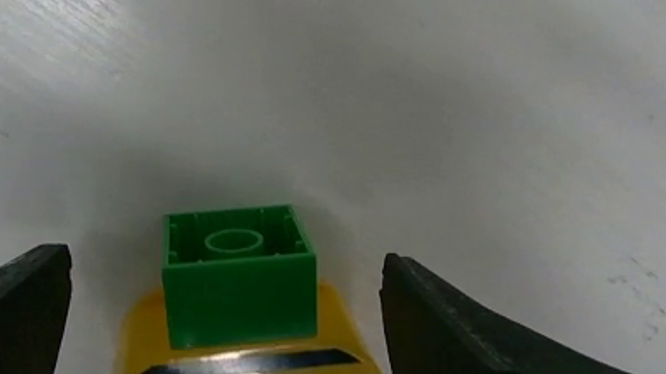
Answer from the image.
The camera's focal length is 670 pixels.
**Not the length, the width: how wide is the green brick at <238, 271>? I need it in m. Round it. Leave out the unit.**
0.03

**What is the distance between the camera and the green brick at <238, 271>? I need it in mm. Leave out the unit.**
136

